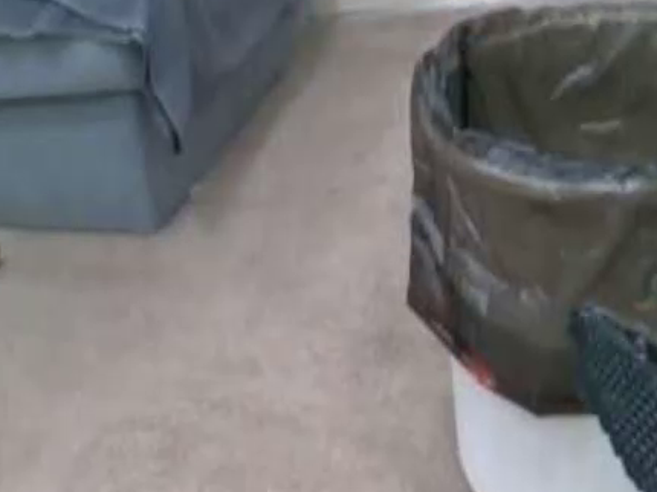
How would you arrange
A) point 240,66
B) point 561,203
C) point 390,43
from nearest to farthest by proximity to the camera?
point 561,203 < point 240,66 < point 390,43

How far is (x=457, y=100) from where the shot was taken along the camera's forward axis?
0.66 meters

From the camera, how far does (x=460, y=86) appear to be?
2.165ft

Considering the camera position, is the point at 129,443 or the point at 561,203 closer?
the point at 561,203

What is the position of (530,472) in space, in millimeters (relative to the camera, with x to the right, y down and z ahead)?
(150, 130, 598)

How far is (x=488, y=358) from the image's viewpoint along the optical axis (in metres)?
0.57

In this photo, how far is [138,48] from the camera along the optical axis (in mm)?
956

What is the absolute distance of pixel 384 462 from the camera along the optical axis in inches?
27.54

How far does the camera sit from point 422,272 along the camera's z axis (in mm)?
634

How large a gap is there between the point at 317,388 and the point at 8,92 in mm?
587

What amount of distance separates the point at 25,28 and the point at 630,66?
2.437 ft

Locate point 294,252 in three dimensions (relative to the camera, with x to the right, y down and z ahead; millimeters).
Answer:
(-48, 8, 1015)

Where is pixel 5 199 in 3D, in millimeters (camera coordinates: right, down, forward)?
(-523, -59, 1163)

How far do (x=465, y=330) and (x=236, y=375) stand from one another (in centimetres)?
32.4

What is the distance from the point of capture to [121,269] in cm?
103.0

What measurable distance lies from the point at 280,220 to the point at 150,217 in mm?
194

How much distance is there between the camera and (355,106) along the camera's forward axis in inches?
54.14

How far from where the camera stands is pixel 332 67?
152.3 centimetres

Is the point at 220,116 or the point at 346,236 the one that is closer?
the point at 346,236

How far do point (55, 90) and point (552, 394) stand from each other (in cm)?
75.6

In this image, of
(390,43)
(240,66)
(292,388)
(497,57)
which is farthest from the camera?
(390,43)

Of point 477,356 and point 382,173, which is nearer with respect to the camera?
point 477,356

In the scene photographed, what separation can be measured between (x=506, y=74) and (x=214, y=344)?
39.4 cm
